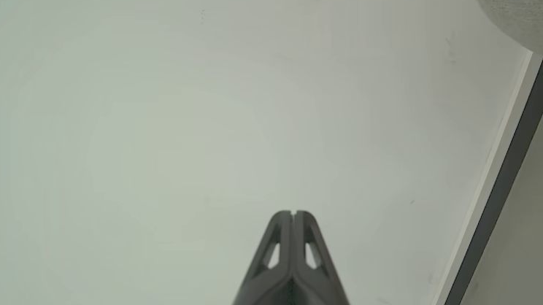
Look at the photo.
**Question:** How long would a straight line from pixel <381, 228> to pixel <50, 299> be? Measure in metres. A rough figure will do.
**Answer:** 0.75 metres

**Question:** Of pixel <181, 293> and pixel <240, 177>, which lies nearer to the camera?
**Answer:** pixel <240, 177>

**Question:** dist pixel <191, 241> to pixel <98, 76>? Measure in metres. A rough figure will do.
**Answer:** 0.35 metres

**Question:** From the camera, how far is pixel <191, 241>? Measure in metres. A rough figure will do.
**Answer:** 0.73 metres

